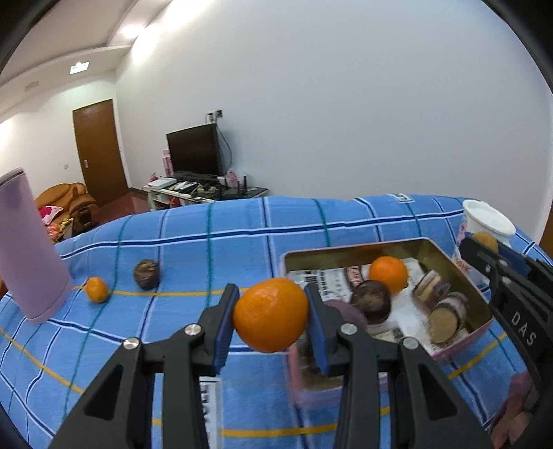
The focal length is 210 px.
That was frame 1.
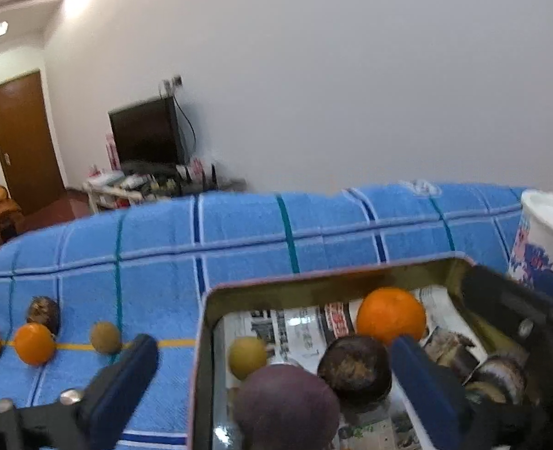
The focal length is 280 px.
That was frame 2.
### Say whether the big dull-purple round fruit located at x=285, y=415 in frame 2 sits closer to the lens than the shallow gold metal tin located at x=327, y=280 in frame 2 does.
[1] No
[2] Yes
[2]

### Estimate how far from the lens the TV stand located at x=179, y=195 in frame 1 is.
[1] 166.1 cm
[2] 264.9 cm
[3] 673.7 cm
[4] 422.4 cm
[1]

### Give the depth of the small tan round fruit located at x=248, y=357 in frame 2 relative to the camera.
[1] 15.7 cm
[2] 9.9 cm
[1]

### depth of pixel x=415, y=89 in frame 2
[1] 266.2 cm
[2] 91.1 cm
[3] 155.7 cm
[2]

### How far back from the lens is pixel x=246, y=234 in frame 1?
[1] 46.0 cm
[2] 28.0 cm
[2]

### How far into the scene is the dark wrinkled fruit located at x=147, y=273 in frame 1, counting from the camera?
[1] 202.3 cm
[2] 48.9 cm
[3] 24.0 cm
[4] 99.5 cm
[3]

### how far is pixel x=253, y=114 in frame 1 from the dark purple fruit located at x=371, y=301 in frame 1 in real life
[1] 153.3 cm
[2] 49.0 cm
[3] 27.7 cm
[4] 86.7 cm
[1]

